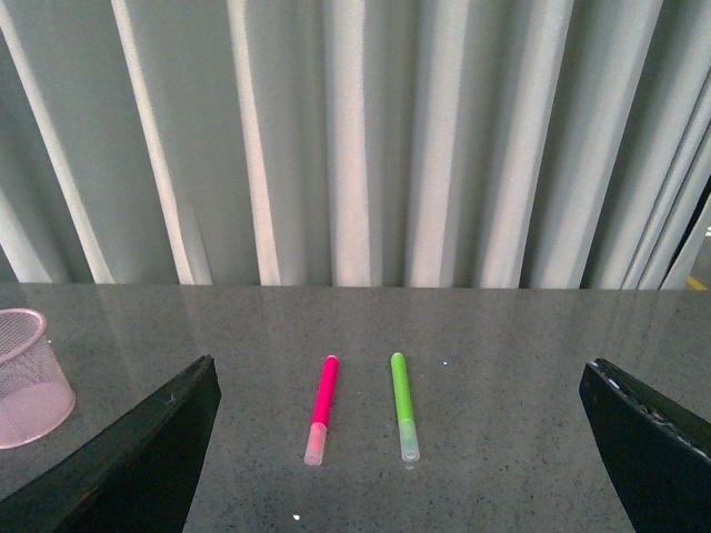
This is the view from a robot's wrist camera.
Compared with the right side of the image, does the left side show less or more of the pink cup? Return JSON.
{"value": "more"}
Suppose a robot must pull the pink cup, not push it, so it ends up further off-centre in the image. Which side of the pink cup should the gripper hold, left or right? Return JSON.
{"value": "left"}
